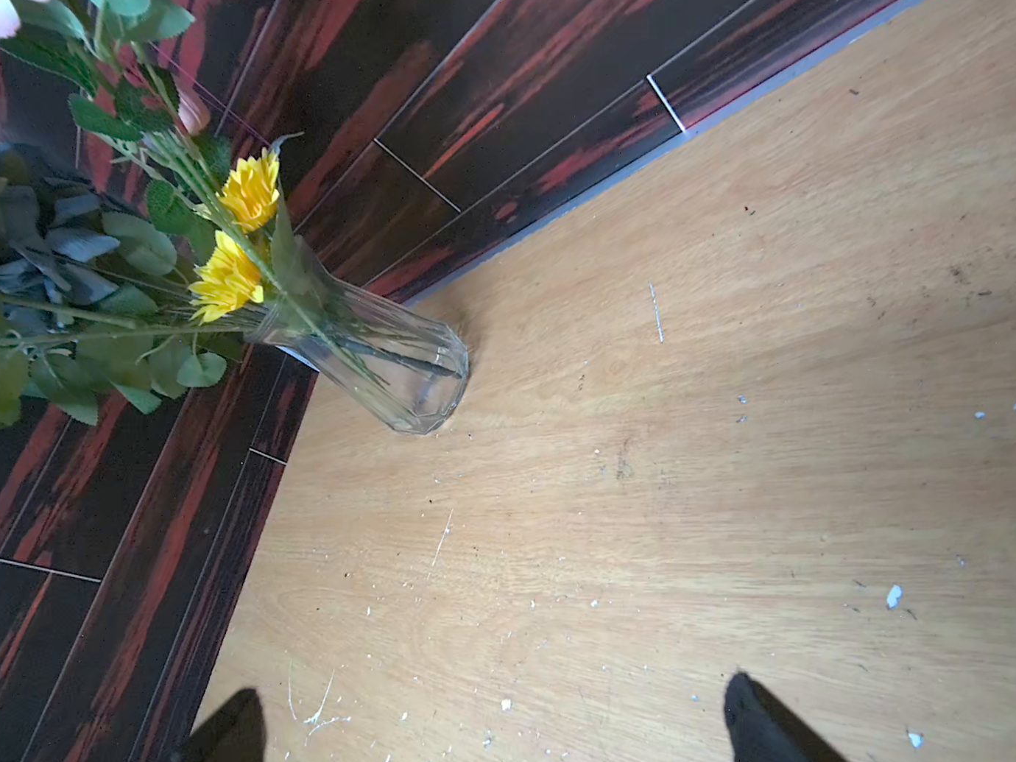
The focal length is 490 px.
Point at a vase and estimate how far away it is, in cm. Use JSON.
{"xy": [390, 355], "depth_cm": 43.3}
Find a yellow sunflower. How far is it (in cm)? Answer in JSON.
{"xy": [228, 284], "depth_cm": 36.5}
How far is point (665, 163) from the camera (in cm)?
39.0
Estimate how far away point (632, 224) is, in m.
0.389
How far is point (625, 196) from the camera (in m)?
0.410
